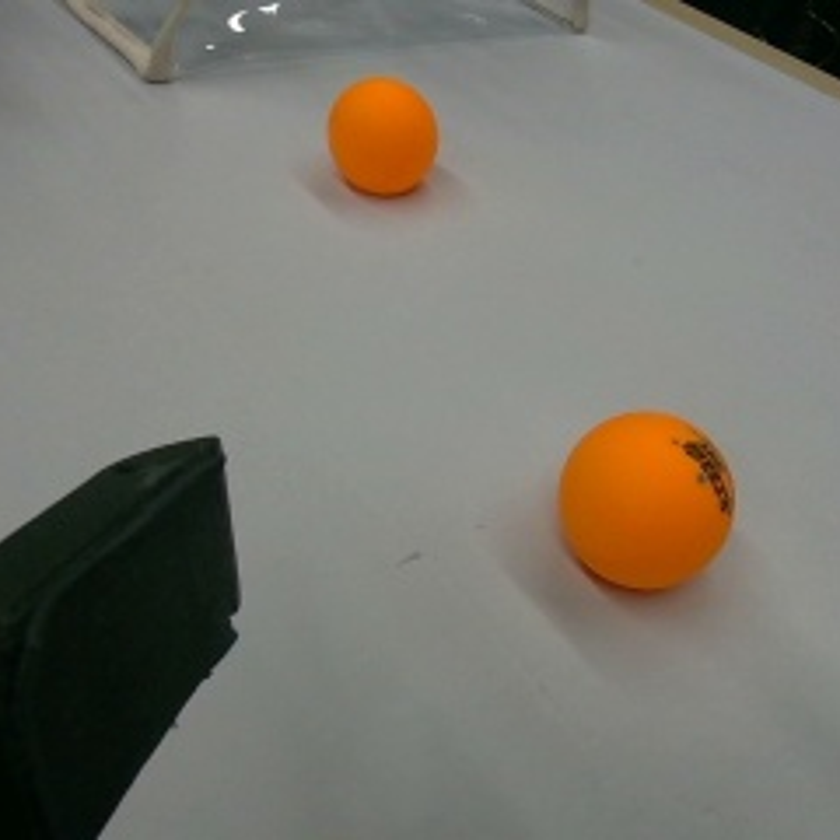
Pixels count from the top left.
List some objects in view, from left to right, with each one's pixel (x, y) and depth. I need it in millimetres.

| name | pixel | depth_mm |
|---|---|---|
| orange ping pong ball | [383, 138] | 260 |
| orange ping pong ball | [645, 498] | 157 |

